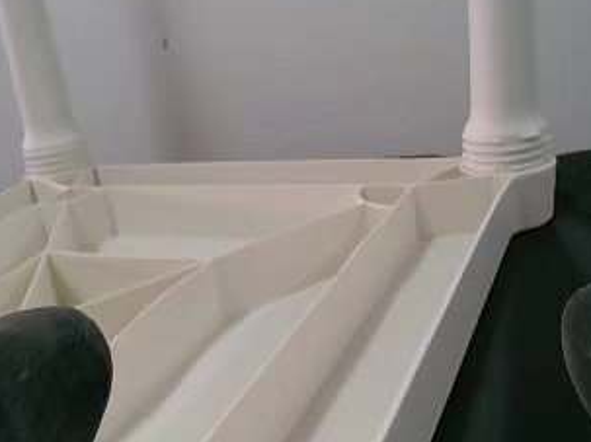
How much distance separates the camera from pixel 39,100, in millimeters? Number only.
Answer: 603
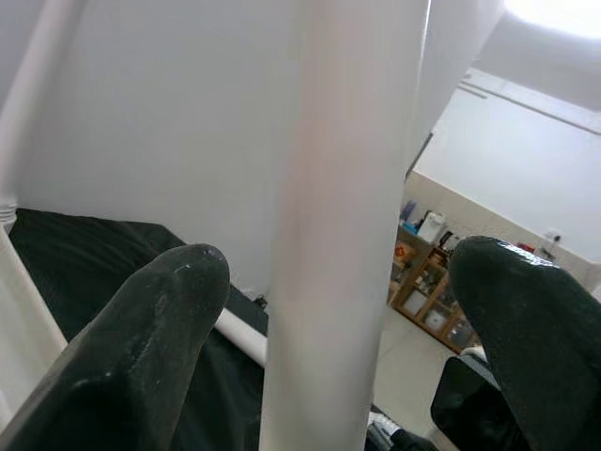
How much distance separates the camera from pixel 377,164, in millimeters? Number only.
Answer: 89
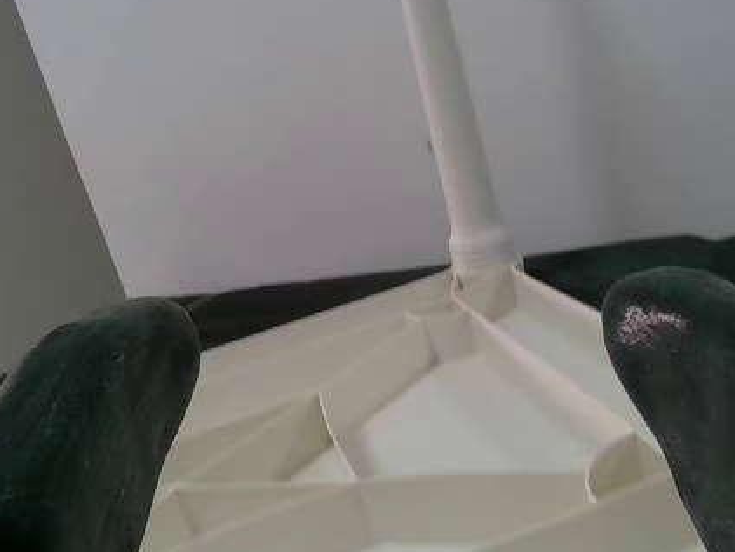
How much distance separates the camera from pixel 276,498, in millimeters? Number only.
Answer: 346
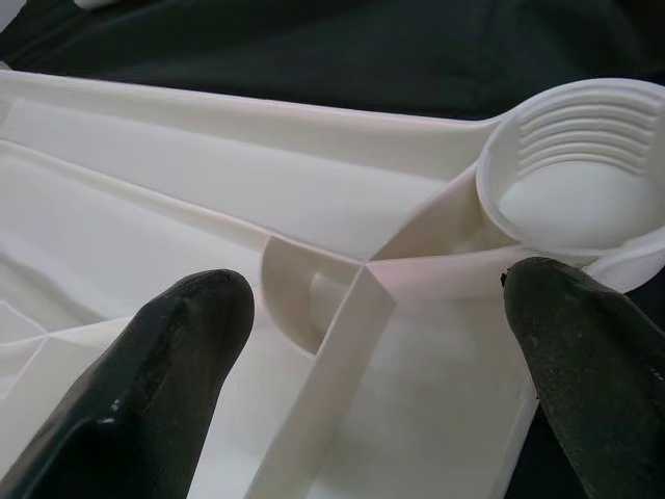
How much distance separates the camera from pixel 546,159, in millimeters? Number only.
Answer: 129
